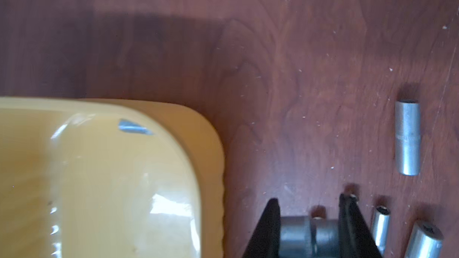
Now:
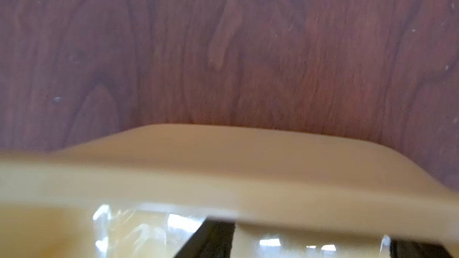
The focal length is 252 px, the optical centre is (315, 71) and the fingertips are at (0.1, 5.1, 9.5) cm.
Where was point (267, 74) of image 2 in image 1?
[145, 71]
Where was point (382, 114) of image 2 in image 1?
[204, 92]
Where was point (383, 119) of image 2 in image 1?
[204, 94]
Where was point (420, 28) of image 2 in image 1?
[221, 47]
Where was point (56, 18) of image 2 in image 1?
[43, 44]
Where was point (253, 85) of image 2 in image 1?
[139, 76]
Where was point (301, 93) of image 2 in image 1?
[163, 80]
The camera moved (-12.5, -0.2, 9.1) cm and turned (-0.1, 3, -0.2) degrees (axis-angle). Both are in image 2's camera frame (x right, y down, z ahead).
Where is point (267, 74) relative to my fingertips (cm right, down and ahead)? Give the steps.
In image 1: (145, 71)
Lens distortion: small
Corrected for the turn = (145, 71) rotated by (0.1, -3, 0.2) degrees = (125, 70)
Shift in x = 125 − 267 = -142 px
Pixels from centre = 125 − 315 = -190 px
Depth = (focal length × move right − pixels from centre × move ahead) / shift = (252 × (-12.5) − (-190) × 9.1) / (-142) = (-3150 − (-1729)) / (-142) = -1421 / (-142) = 10.0 cm
Right of the camera = (x − centre x) × depth / focal length = (267 − 315) × 10.0 / 252 = -1.9 cm
Down from the camera = (y − centre y) × depth / focal length = (74 − 71) × 10.0 / 252 = 0.1 cm
Offset = (right, down, depth) − fingertips = (-1.9, 0.1, 10.0) − (0.1, 5.1, 9.5) = (-2.0, -5.0, 0.5) cm
Would closing now pinch that exact spot? no
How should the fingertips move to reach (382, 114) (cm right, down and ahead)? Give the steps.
In image 1: (204, 92)
Lens distortion: small
Corrected for the turn = (204, 92) rotated by (0.1, -3, 0.2) degrees = (188, 92)
Shift in x = 188 − 382 = -194 px
Pixels from centre = 188 − 315 = -127 px
Depth = (focal length × move right − pixels from centre × move ahead) / shift = (252 × (-12.5) − (-127) × 9.1) / (-194) = (-3150 − (-1155.7)) / (-194) = -1994.3 / (-194) = 10.3 cm
Right of the camera = (x − centre x) × depth / focal length = (382 − 315) × 10.3 / 252 = 2.7 cm
Down from the camera = (y − centre y) × depth / focal length = (114 − 71) × 10.3 / 252 = 1.8 cm
Offset = (right, down, depth) − fingertips = (2.7, 1.8, 10.3) − (0.1, 5.1, 9.5) = (2.6, -3.3, 0.8) cm
Would closing now pinch that exact spot? no
